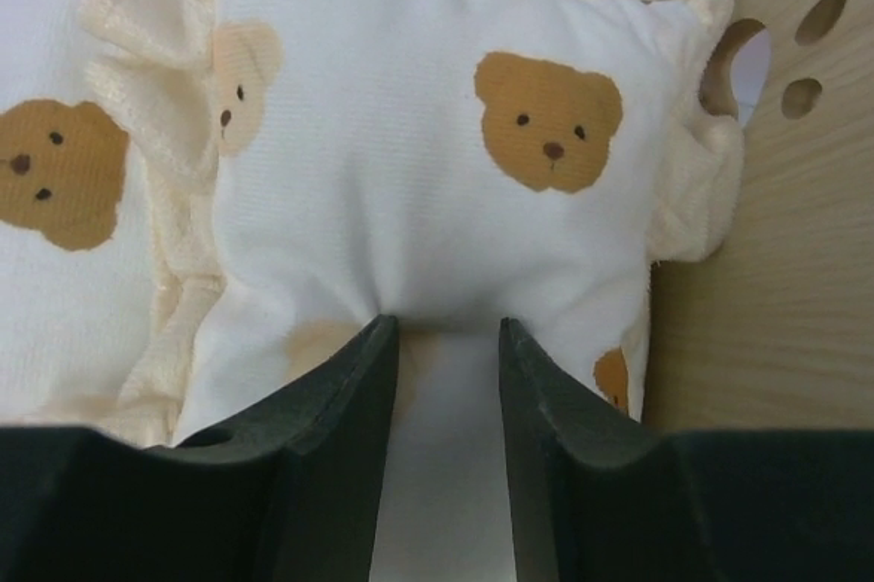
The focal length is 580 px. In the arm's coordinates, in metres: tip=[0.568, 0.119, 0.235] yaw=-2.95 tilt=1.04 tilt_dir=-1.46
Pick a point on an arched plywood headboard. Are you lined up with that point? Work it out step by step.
Arched plywood headboard: pixel (809, 326)
Where the gripper would land if lowered straight down: (447, 332)
Error right in the picture ≈ 0.094 m
Error up in the picture ≈ 0.002 m
Picture right, in the arm's axes = (cos(yaw), sin(yaw)) = (cos(-2.95), sin(-2.95)) = (-0.982, -0.190)
Picture up, in the arm's axes = (-sin(yaw), cos(yaw)) = (0.190, -0.982)
Move = error right · picture right + error up · picture up = 0.094 · (-0.982, -0.190) + 0.002 · (0.190, -0.982) = (-0.092, -0.020) m
New position = tip + move = (0.568, 0.119) + (-0.092, -0.020) = (0.476, 0.099) m
Distance to move = √((-0.092)² + (-0.020)²) = 0.094 m
Lined up (within 0.02 m)? 0.094 ≥ 0.02, so no
